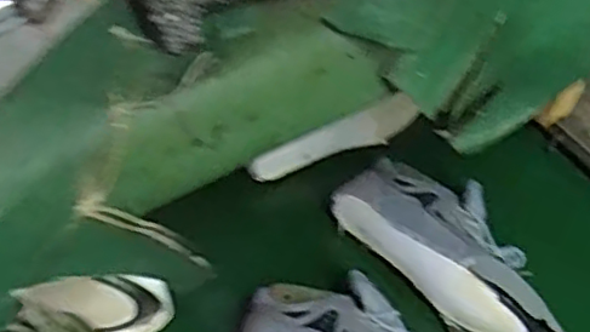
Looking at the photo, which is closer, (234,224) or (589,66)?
(589,66)

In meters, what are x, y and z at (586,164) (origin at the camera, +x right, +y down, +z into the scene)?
(0.358, -0.002, 0.909)

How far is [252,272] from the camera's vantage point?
2.957 ft

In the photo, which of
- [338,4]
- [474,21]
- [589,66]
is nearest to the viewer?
[338,4]

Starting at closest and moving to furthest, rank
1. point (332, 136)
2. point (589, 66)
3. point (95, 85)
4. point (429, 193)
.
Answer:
point (95, 85) < point (589, 66) < point (429, 193) < point (332, 136)

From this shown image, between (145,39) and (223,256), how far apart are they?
0.44 m

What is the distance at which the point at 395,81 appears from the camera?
562 millimetres

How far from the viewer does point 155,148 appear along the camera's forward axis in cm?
47.7

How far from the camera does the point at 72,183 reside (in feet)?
1.49

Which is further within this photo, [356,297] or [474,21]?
[356,297]

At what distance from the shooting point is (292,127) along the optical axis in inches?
20.88

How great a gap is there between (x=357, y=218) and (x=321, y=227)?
10.4 centimetres

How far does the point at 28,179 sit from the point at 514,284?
1.638 ft

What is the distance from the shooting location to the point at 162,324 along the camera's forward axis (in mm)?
782

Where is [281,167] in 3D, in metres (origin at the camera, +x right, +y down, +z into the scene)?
(-0.016, 0.002, 0.905)

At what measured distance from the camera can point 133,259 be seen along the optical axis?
0.52 meters

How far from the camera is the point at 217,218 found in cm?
88.2

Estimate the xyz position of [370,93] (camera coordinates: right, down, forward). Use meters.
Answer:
(0.058, -0.056, 0.567)

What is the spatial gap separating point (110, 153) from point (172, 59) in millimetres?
74

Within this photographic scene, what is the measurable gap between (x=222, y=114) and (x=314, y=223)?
458 millimetres

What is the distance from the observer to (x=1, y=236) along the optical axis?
1.463 ft

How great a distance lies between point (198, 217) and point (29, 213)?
42.5 centimetres

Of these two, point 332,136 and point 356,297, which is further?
point 332,136
